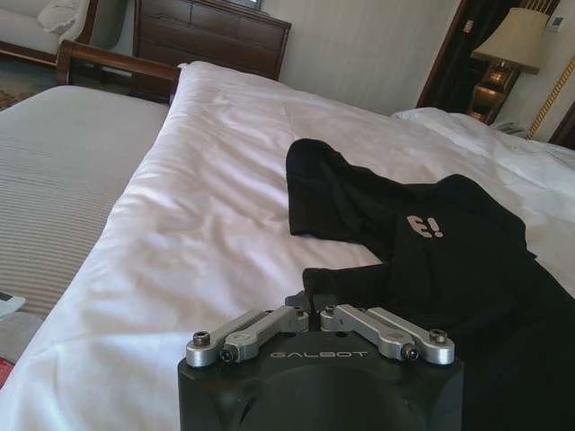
The point at column 561, row 265 is how far from the camera? Use a full sentence.
Seen from the camera, the point at column 561, row 265 lies at a depth of 66 centimetres.

What's the camera's distance to the point at column 423, row 126? Use a full sentence.
From the lens, the point at column 423, row 126 is about 169 centimetres away.

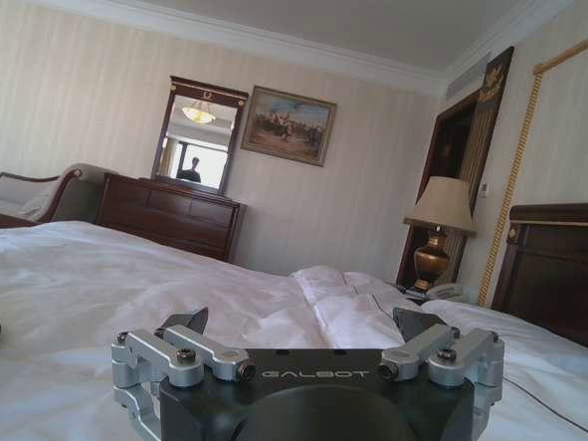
The point at column 43, row 236 is how far from the camera? Use a full sentence.
Seen from the camera, the point at column 43, row 236 lies at a depth of 127 centimetres.

What's the camera's distance to the point at column 247, row 239? Use a full sentence.
From the lens, the point at column 247, row 239 is about 365 centimetres away.

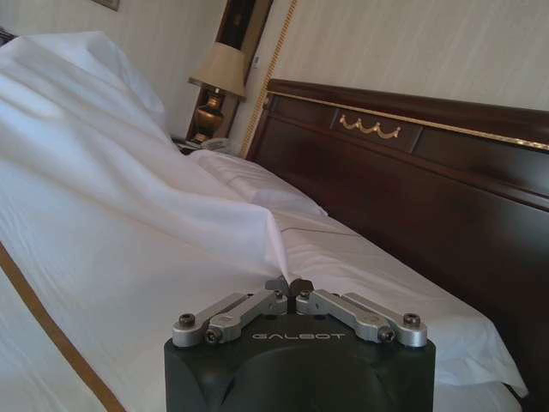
The dark headboard located at column 403, row 172 is how far from the camera? Use a full sentence.
Seen from the camera, the dark headboard located at column 403, row 172 lies at a depth of 116 centimetres.

What's the camera's distance to the point at column 327, row 243? Use a full sentence.
From the lens, the point at column 327, row 243 is about 91 centimetres away.

